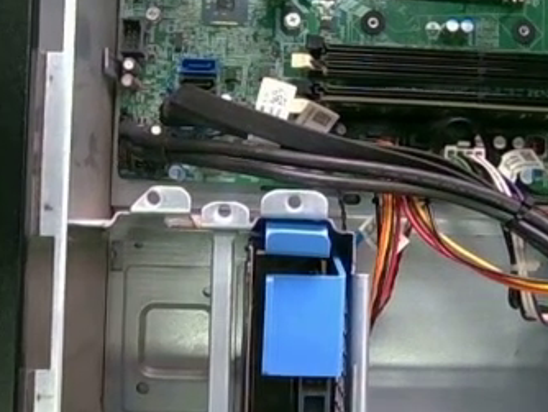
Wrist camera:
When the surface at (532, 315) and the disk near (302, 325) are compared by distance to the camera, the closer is the disk near (302, 325).
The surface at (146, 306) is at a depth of 32 cm.
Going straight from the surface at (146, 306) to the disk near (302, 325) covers 17 cm.
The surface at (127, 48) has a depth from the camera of 31 cm.
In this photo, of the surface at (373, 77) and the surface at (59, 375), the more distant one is the surface at (373, 77).
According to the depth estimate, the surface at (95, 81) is 28 cm from the camera.
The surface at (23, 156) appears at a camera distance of 15 cm.
